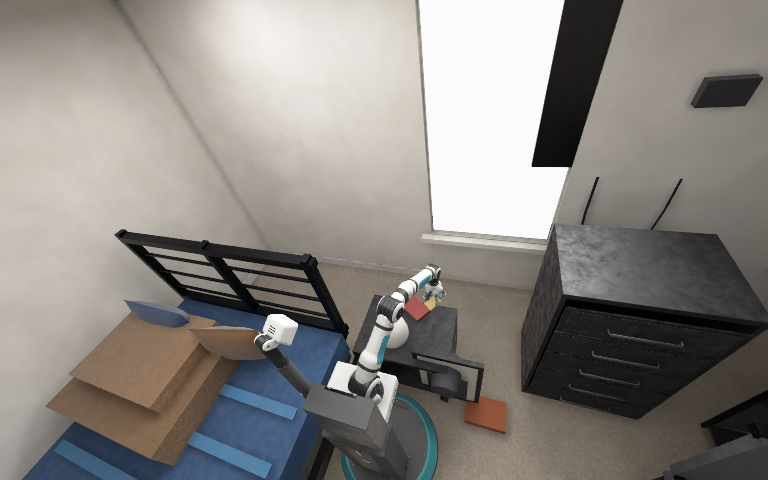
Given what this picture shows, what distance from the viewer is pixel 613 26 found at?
1325mm

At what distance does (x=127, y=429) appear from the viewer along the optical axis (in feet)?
5.051

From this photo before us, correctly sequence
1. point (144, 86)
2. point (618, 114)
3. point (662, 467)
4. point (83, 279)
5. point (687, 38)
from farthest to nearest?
point (144, 86) → point (83, 279) → point (662, 467) → point (618, 114) → point (687, 38)

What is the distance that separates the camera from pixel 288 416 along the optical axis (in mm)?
1610

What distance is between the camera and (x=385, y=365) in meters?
2.230

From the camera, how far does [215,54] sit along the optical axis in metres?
1.988

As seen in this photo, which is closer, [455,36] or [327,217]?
[455,36]

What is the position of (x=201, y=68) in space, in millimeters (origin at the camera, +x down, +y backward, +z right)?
(-1220, -2096, -1299)

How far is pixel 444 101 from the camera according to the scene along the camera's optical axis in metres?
1.797

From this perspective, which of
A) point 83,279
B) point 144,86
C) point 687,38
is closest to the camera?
point 687,38

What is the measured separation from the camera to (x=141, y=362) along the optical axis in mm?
1703

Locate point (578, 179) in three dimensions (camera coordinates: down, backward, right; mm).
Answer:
(-377, -1837, 1213)

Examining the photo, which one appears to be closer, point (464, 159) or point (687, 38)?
point (687, 38)

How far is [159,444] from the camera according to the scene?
146.1cm

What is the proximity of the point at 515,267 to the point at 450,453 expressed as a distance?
1.477 meters

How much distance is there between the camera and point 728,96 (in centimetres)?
132.4

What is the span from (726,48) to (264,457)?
111.88 inches

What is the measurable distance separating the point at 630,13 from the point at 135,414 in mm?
3094

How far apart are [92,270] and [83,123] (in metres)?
0.944

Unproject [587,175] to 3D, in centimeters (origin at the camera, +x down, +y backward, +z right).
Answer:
(-39.5, -180.4, 124.6)

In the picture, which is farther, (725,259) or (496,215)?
(496,215)

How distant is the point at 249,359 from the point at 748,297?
239.7 centimetres

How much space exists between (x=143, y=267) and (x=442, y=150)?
240.4 cm
